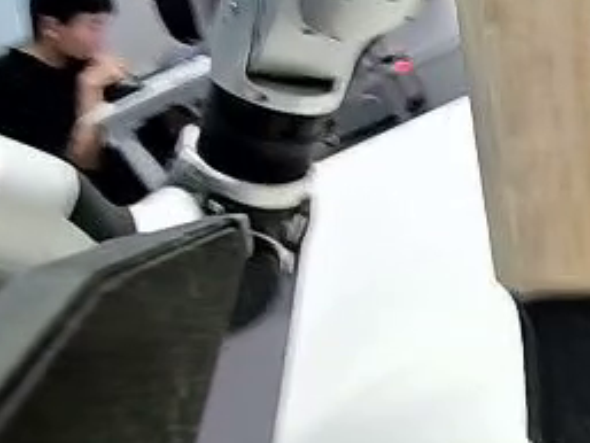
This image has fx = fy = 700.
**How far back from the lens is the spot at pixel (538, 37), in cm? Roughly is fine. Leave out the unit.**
12

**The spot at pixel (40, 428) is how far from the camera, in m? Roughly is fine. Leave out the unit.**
0.07

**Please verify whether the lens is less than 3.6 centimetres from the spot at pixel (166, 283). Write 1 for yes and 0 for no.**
0

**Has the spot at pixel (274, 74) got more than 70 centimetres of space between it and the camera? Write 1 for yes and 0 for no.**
0

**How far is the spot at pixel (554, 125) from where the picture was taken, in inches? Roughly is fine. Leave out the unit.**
5

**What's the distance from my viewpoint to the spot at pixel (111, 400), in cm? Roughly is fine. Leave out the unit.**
8

